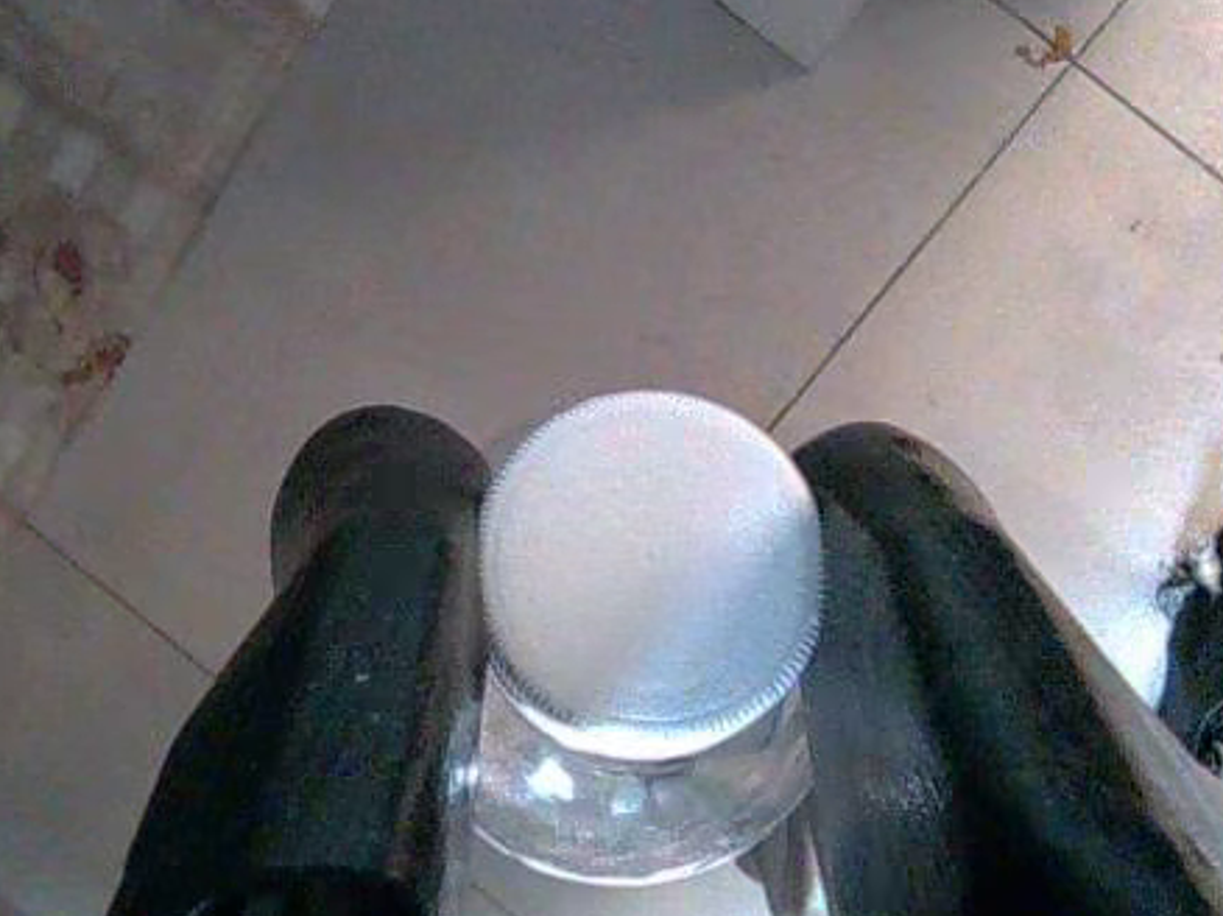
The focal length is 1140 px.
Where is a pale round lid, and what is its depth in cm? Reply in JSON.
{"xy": [651, 543], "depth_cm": 8.9}
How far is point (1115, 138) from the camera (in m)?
0.64
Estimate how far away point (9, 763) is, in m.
0.74
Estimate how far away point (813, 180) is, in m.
0.65
